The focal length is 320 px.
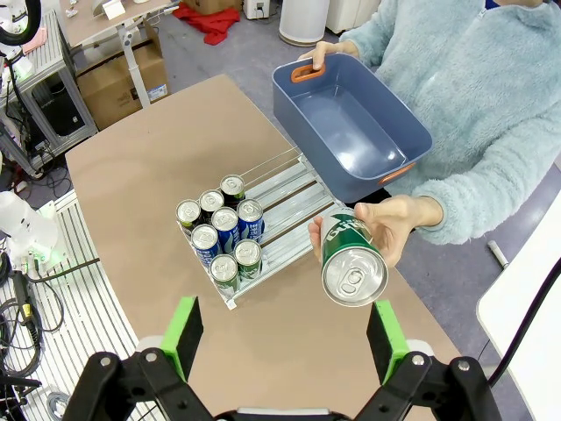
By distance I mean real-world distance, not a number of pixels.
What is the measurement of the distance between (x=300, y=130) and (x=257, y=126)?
15.21 inches

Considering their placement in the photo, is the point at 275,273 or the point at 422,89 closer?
the point at 422,89

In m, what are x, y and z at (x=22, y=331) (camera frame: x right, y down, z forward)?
(-0.792, 0.347, 0.693)

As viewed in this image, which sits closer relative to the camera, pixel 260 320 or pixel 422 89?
pixel 422 89

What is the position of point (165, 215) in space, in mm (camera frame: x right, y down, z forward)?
(-286, -7, 756)

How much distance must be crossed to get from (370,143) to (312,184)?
0.816 feet

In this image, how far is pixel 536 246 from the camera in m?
0.80

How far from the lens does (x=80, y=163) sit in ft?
2.63

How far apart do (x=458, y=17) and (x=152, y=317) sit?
89.0 cm

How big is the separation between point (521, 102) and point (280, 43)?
7.843ft

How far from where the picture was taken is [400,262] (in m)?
1.72

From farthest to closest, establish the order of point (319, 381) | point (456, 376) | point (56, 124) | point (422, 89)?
point (56, 124)
point (319, 381)
point (422, 89)
point (456, 376)

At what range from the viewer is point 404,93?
0.60m

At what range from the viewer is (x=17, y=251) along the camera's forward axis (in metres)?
0.70

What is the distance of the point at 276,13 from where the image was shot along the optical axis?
2647 millimetres

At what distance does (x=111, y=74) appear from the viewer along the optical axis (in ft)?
5.49

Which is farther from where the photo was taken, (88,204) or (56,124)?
(56,124)

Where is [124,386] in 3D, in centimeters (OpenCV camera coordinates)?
(-5.2, 5.7, 8.7)

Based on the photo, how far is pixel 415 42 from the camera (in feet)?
1.75

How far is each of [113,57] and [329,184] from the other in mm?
1966

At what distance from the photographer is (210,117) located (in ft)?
2.95

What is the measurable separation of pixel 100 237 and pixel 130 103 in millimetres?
1515

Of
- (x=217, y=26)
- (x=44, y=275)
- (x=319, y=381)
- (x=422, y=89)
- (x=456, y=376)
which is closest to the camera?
(x=456, y=376)
